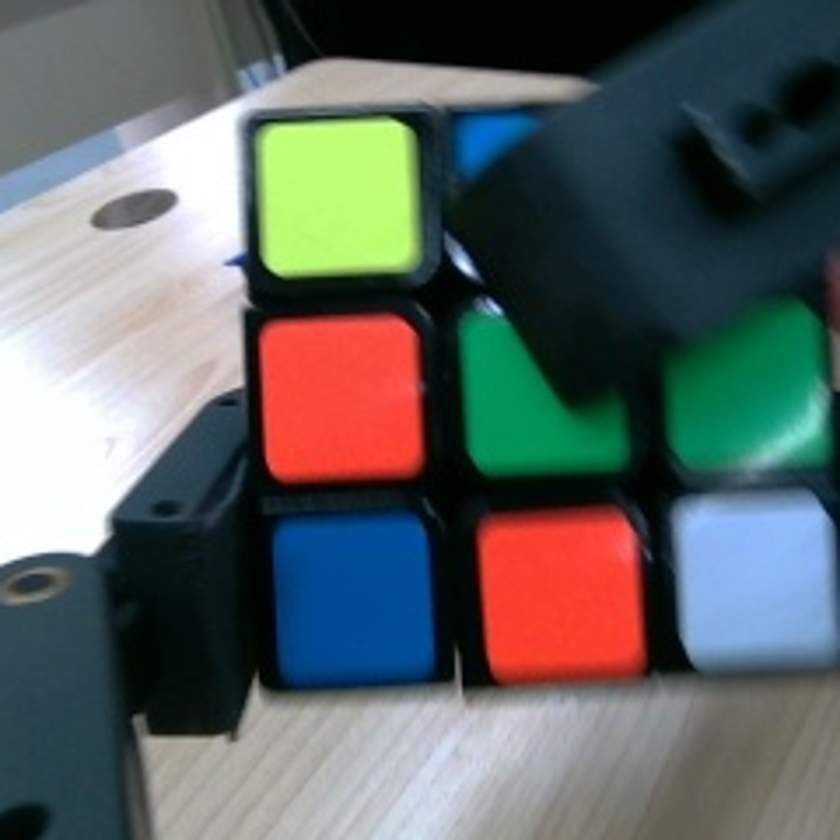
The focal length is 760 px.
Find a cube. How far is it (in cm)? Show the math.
Location: (537, 579)
Edge pixels: (556, 508), (567, 679)
Span in the image = √((567 - 556)² + (679 - 508)²) = 171 px
True span ≈ 1.8 cm
Distance = focal length × true span / span in the image = 760 × 1.8 / 171 = 8.0 cm
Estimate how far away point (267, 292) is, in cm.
7.5
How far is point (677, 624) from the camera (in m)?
0.086
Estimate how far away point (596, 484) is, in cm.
7.9
